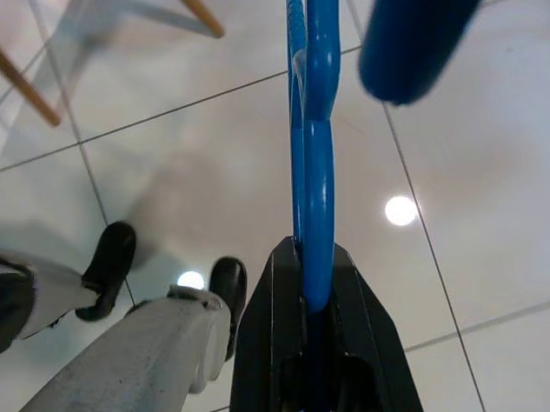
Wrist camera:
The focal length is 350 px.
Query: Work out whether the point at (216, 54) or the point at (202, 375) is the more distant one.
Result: The point at (216, 54)
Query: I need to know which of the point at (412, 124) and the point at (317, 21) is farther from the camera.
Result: The point at (412, 124)
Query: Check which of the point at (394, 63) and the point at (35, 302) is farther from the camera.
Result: The point at (35, 302)
